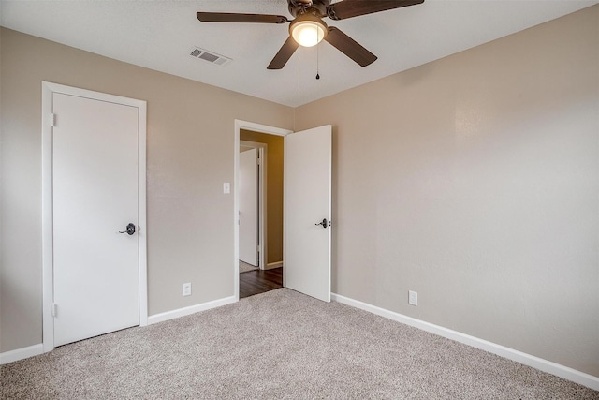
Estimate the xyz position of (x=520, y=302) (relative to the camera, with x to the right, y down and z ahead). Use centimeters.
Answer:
(166, 77, 214)

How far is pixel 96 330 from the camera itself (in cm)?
250

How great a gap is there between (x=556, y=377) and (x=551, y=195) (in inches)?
49.4

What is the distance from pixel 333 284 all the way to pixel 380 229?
37.7 inches

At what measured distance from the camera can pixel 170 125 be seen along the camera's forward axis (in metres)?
2.89

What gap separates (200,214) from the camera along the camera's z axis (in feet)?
10.2

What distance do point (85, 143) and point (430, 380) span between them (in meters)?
3.23

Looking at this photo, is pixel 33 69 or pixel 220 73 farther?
pixel 220 73

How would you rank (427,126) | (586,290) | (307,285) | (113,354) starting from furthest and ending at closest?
(307,285)
(427,126)
(113,354)
(586,290)

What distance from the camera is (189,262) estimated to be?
3.02m

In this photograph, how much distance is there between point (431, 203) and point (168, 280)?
267 cm

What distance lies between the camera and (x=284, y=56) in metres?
1.92

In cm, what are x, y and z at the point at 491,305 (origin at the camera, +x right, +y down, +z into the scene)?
(154, 84, 228)

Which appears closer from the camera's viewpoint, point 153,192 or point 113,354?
point 113,354

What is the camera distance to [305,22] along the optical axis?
1505 mm

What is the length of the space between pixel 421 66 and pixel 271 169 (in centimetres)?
289

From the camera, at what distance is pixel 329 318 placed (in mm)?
2920

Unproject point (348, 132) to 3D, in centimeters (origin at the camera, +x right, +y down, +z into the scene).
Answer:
(57, -78, 331)

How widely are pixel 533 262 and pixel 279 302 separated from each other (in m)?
2.43

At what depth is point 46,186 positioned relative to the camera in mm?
2242

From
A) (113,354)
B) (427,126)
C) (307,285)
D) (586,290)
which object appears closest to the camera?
(586,290)

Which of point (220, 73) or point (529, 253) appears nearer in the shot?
point (529, 253)

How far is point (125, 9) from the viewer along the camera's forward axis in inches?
75.4
